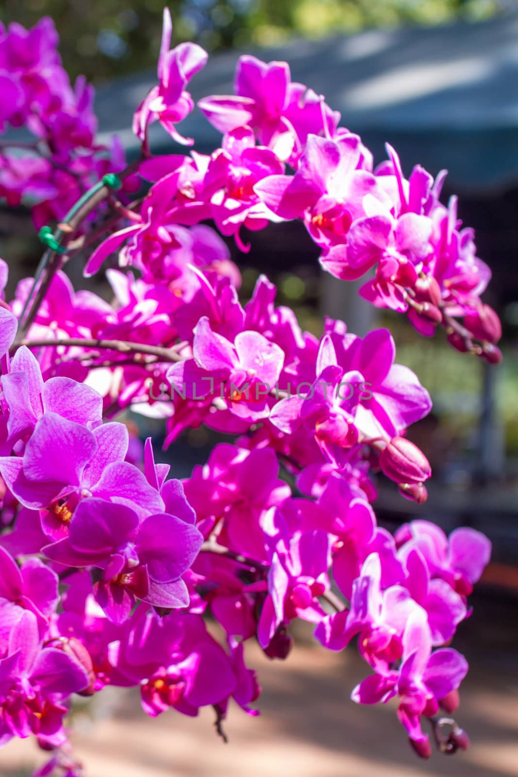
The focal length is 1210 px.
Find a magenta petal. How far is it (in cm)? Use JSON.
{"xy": [58, 450], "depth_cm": 58.1}
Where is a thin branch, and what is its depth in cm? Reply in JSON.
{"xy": [63, 240], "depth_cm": 77.1}
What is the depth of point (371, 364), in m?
0.713
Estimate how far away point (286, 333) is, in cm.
77.2
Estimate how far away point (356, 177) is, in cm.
70.6
